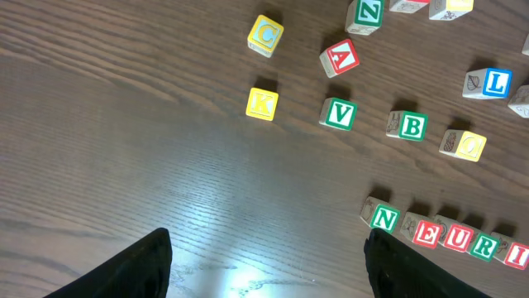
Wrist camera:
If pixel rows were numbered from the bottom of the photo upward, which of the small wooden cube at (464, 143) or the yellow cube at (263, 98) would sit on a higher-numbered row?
the yellow cube

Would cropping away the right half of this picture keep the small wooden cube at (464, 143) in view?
no

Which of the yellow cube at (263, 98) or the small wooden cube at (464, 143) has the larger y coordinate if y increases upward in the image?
the yellow cube

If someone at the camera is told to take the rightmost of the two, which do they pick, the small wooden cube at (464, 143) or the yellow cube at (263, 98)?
the small wooden cube

